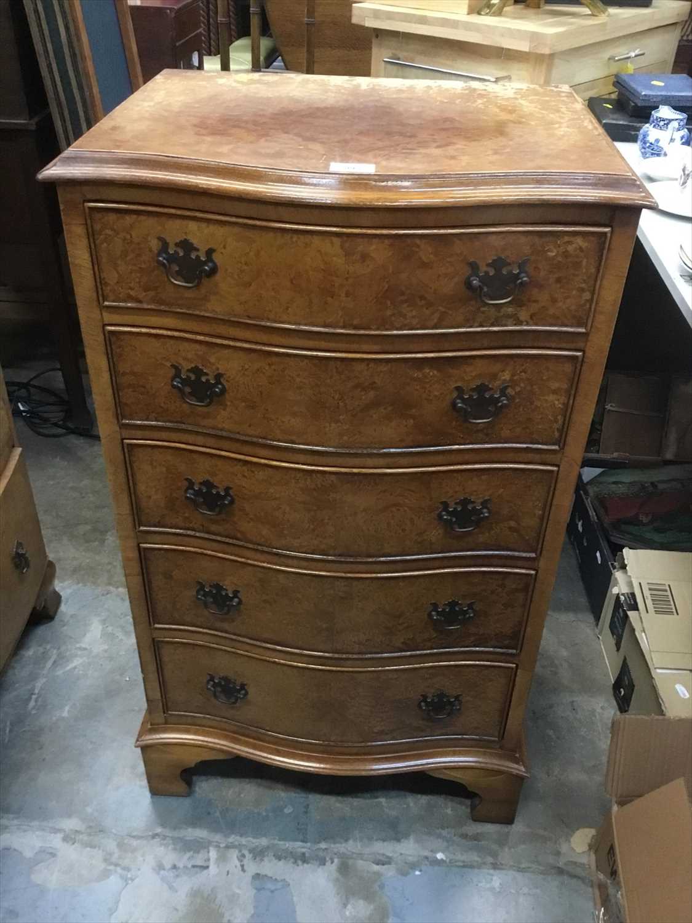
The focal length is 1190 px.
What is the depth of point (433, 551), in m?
1.402
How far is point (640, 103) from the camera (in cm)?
193.0
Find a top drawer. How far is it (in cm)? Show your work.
Location: (345, 271)
Endpoints: (94, 256), (596, 285)
Apparent size = √((596 − 94)² + (285 − 256)²) = 503 px
Actual size ≈ 52.2 cm
Distance = focal length × actual size / apparent size = 1190 × 52.2 / 503 = 123.5 cm
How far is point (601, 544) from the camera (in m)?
1.947
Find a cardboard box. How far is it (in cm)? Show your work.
Location: (616, 616)
Endpoints: (611, 681), (621, 554)
Apparent size = √((621 − 611)² + (681 − 554)²) = 127 px
Actual size ≈ 19.9 cm
Distance = focal length × actual size / apparent size = 1190 × 19.9 / 127 = 186.5 cm
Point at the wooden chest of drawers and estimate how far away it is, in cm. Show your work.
Location: (341, 404)
Endpoints: (341, 770), (347, 77)
Apparent size = √((347 − 341)² + (770 − 77)²) = 693 px
Actual size ≈ 77.1 cm
Distance = focal length × actual size / apparent size = 1190 × 77.1 / 693 = 132.4 cm
